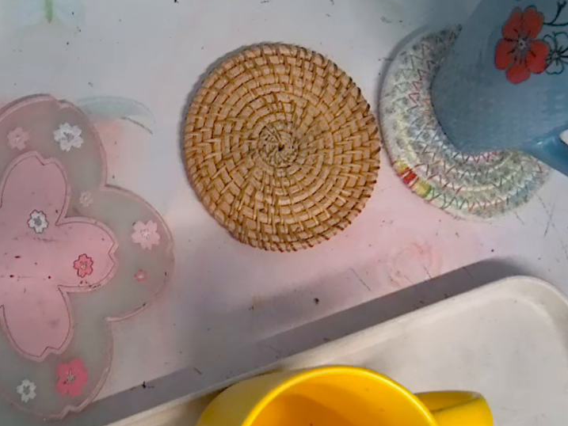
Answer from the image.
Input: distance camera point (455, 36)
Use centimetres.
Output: Around 35.5 centimeters
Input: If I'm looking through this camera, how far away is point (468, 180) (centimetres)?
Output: Around 33.4 centimeters
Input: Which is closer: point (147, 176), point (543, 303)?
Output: Point (147, 176)
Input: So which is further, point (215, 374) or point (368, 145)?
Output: Point (368, 145)
